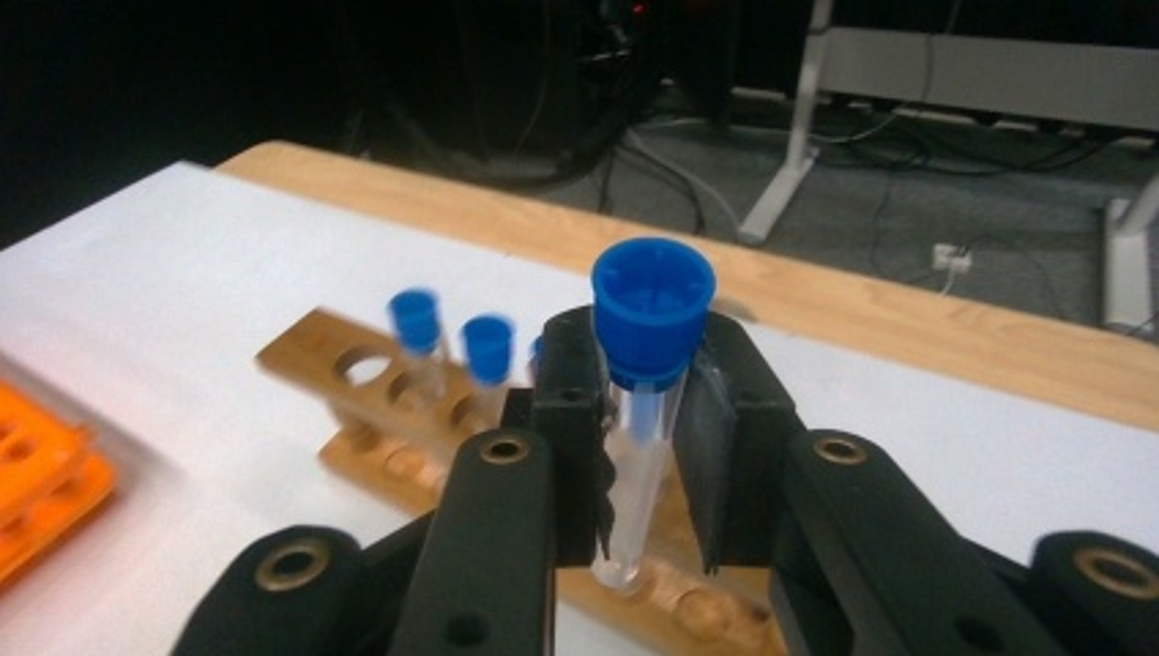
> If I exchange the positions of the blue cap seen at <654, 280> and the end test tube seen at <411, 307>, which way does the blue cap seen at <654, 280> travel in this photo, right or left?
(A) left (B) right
(A) left
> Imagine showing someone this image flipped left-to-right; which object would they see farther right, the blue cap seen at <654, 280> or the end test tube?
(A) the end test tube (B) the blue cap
(A) the end test tube
